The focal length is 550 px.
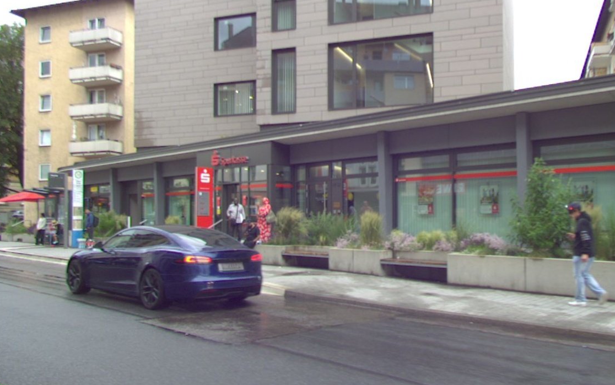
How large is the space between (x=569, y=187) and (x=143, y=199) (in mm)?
25027

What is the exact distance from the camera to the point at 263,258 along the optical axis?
9.30 metres

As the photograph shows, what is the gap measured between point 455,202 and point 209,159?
12.0 m

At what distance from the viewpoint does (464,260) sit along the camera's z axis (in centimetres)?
1200

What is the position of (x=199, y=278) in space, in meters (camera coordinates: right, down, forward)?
(-1.68, 1.33, 8.83)

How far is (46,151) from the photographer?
46309mm

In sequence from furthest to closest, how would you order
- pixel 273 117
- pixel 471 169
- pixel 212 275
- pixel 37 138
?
pixel 37 138
pixel 273 117
pixel 471 169
pixel 212 275

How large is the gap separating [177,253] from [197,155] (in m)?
17.4

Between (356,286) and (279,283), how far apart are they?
11.2 feet

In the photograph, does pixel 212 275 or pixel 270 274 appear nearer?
pixel 212 275

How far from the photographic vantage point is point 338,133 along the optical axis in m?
19.5

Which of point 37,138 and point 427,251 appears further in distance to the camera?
point 37,138

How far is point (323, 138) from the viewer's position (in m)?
20.6

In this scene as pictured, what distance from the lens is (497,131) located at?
52.4 feet

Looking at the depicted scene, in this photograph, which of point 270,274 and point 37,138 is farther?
point 37,138

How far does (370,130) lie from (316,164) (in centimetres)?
349

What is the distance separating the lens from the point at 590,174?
1454 centimetres

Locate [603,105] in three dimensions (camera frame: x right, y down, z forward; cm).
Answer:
(775, -223, 1382)

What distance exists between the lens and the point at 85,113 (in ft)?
141

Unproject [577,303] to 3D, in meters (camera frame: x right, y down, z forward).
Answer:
(4.79, 1.91, 9.36)

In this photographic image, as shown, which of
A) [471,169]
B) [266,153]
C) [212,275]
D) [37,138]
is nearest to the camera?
[212,275]

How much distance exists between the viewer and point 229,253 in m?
9.01

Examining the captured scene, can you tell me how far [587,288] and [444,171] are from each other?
868 cm
